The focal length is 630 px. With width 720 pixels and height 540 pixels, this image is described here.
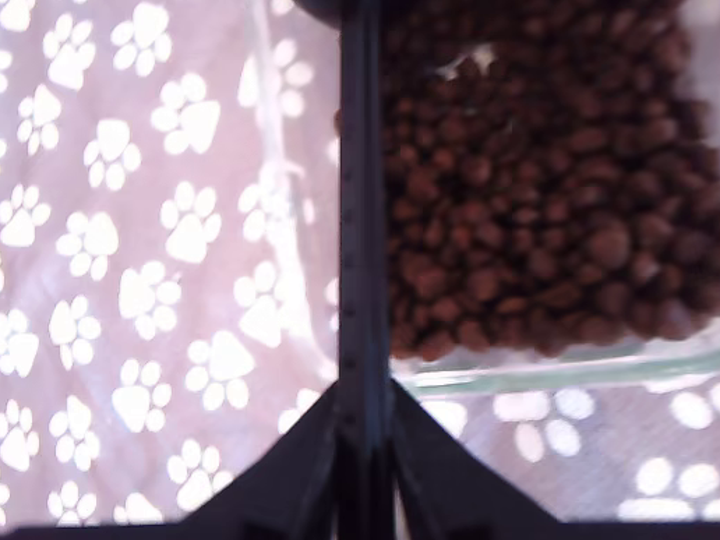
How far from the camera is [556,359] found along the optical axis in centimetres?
20.4

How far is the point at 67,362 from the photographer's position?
0.961ft

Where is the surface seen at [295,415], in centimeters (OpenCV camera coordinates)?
(-2.5, 5.6, 24.4)

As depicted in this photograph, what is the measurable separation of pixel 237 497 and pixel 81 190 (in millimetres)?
240

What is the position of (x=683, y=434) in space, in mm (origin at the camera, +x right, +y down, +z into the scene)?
(94, 48, 189)

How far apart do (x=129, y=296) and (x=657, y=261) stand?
21.4cm

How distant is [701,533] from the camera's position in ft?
0.184

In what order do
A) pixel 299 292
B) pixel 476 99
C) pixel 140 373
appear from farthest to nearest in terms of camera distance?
1. pixel 140 373
2. pixel 299 292
3. pixel 476 99

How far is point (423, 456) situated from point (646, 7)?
125 mm

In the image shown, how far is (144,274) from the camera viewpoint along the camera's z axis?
273 mm

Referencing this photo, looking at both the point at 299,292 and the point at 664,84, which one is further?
the point at 299,292

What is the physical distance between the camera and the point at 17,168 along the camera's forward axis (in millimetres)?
304

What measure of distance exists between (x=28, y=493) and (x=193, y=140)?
0.191 meters

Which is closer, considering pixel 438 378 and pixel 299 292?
pixel 438 378

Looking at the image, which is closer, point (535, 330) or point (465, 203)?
point (535, 330)

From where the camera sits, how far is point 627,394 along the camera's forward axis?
0.195m

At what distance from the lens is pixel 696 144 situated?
0.491 ft

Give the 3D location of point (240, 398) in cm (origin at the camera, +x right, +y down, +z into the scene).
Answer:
(-4.8, 5.2, 25.4)

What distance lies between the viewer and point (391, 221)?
18.7 centimetres

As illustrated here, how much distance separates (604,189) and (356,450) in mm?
99

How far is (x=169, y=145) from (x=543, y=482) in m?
0.194

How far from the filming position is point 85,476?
0.289 meters

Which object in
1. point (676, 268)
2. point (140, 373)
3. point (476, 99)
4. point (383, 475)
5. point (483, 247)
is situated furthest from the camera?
point (140, 373)
